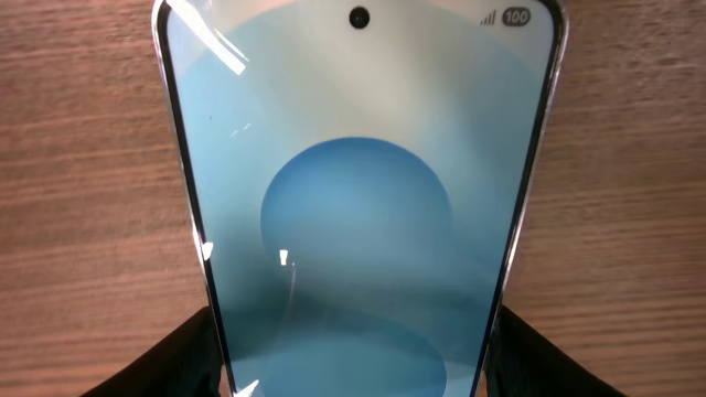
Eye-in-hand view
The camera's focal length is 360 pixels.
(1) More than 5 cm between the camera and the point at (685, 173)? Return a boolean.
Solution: true
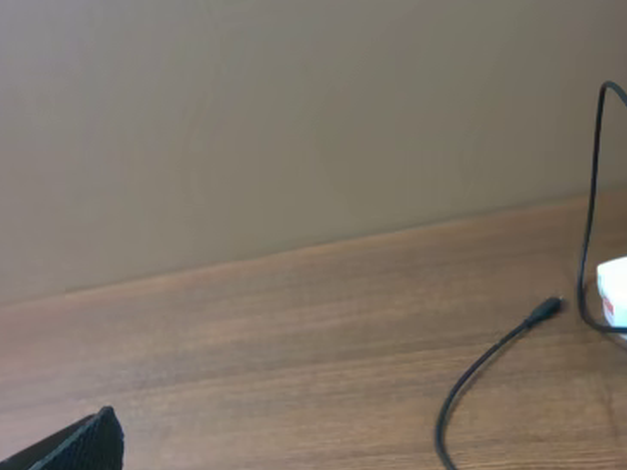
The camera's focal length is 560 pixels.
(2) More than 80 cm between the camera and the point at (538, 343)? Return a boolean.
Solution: false
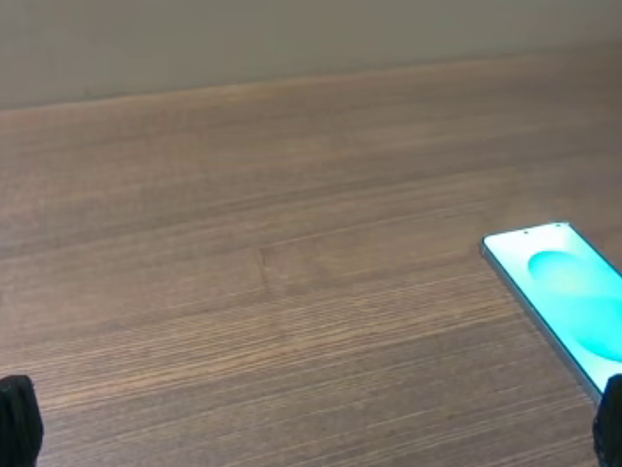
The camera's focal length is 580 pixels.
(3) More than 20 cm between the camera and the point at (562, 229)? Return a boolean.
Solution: true
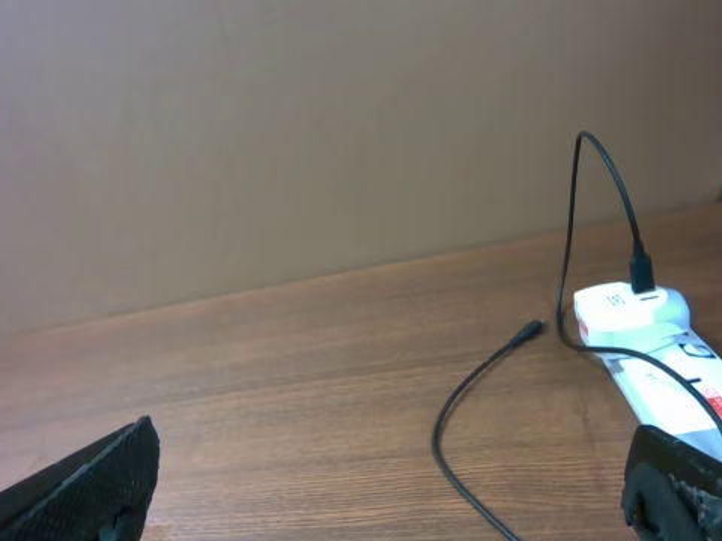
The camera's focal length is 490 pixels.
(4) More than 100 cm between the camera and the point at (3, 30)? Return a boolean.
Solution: false
